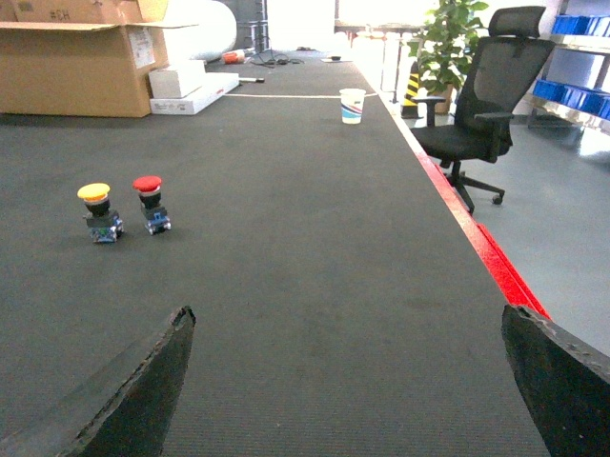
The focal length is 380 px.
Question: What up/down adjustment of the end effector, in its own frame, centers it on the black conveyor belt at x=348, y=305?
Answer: Down 8.4 inches.

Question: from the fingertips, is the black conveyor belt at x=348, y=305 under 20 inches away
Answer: Yes.

